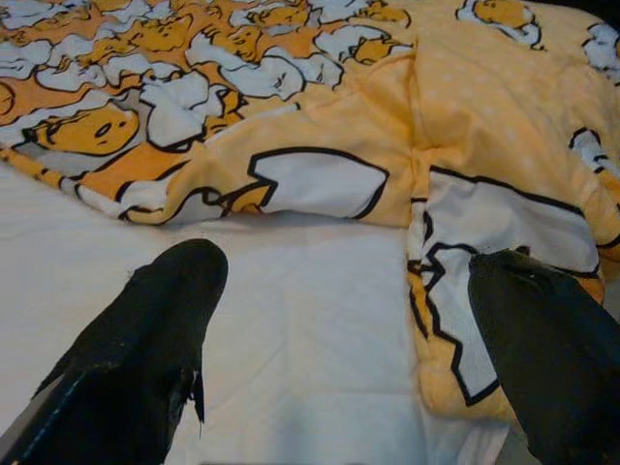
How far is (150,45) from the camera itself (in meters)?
0.666

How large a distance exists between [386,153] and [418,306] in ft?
0.474

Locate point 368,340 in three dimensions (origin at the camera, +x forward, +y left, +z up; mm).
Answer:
(287, -41, -77)

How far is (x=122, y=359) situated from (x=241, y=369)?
8.97 inches

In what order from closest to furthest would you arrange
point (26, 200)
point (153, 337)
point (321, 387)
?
point (153, 337) < point (321, 387) < point (26, 200)

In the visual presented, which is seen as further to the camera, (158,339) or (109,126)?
(109,126)

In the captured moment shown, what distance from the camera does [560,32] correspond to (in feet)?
2.243

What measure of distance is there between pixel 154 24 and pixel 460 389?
0.793m

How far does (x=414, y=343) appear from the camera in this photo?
0.288 meters

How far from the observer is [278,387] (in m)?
0.265

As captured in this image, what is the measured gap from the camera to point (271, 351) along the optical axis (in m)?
0.282

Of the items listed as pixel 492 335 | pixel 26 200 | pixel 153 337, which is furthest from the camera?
pixel 26 200

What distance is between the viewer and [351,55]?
604mm

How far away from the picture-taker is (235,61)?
0.590 meters

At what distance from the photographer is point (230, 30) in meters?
0.692

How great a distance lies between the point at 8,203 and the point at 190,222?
198mm

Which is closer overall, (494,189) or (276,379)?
(276,379)

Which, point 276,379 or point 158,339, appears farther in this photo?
point 276,379

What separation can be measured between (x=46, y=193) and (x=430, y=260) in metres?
0.384

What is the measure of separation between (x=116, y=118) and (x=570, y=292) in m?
0.522

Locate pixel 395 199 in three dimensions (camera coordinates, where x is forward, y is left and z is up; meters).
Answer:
(0.352, -0.074, 0.032)

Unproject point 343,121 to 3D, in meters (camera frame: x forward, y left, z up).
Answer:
(0.385, -0.030, 0.111)

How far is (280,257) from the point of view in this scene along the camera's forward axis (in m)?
0.338
